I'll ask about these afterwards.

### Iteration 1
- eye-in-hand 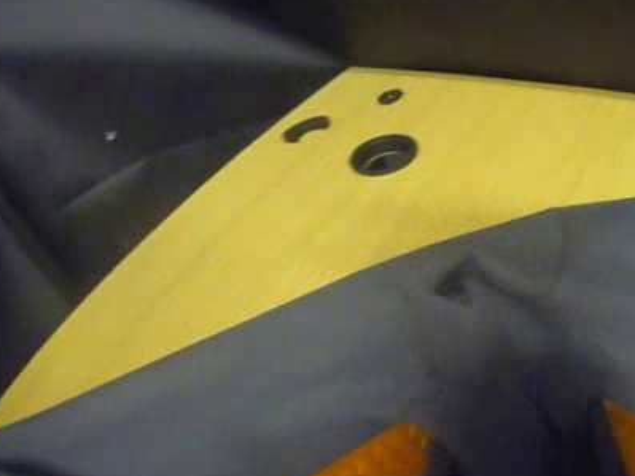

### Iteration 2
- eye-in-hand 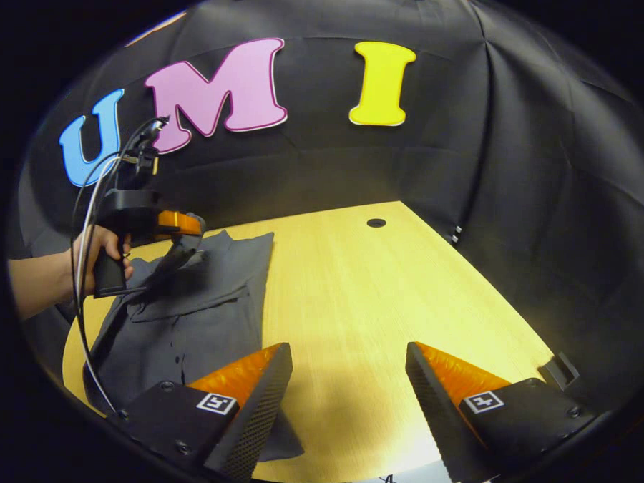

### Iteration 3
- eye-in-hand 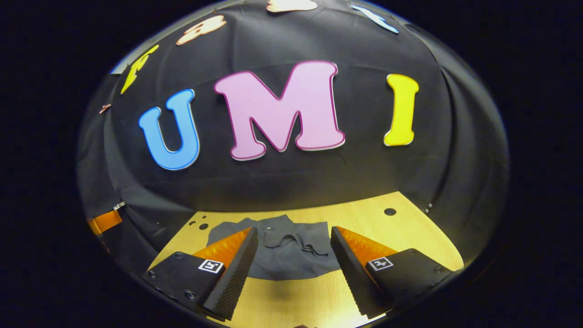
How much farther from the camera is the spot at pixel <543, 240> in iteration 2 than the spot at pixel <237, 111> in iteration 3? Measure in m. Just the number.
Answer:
0.09
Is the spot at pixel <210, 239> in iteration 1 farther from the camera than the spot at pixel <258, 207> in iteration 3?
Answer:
No
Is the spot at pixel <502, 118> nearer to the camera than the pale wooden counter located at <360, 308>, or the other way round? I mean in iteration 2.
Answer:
pale wooden counter located at <360, 308>
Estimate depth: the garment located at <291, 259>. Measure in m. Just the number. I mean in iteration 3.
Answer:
0.37
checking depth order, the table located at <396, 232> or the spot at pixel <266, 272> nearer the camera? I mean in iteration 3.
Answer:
spot at pixel <266, 272>
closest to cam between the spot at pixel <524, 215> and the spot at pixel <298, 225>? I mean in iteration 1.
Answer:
spot at pixel <524, 215>
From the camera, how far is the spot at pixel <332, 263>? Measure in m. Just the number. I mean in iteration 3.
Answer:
0.33
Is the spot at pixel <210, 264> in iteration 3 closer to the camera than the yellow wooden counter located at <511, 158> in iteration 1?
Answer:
Yes
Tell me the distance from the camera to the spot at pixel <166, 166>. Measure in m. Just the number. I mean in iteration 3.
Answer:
0.49
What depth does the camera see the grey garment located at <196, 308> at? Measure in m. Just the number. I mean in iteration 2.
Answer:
0.40
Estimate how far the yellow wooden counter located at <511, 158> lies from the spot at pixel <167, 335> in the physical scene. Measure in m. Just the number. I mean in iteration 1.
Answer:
0.29
